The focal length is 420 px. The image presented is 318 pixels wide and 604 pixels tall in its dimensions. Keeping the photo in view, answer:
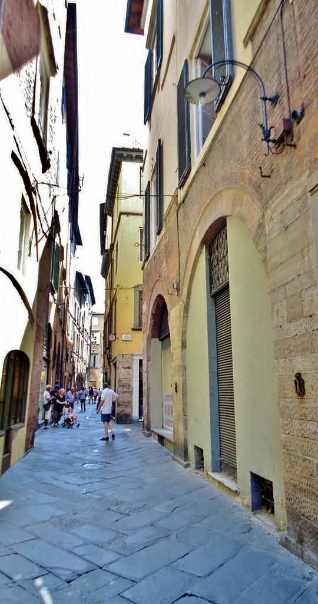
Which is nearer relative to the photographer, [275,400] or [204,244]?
[275,400]

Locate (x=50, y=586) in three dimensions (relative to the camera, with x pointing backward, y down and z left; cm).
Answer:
(-284, 191, 73)

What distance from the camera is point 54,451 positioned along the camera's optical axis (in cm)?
876

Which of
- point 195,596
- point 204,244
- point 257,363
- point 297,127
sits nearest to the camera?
point 195,596

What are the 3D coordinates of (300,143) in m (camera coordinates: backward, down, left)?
(-3.20, -1.20, -1.07)

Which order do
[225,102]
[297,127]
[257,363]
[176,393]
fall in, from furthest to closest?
[176,393] > [225,102] > [257,363] > [297,127]

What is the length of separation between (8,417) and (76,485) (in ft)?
5.66

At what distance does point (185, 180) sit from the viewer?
734cm

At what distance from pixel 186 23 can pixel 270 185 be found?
5.41m

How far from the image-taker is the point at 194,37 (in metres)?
6.80

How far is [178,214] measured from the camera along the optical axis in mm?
7898

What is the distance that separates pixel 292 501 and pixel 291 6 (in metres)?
3.90

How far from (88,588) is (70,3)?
15626mm

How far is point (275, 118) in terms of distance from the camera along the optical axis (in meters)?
3.66

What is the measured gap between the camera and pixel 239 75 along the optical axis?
469 cm

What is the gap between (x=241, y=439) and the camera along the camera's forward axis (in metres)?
4.50

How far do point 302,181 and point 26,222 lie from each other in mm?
5701

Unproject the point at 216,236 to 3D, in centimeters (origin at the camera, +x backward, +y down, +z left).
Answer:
(-600, -92, -82)

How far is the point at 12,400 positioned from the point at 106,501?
2.75 m

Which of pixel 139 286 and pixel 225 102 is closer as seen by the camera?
pixel 225 102

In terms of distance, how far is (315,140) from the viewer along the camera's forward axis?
2.99m

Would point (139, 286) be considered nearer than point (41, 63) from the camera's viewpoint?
No

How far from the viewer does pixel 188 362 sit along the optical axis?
279 inches
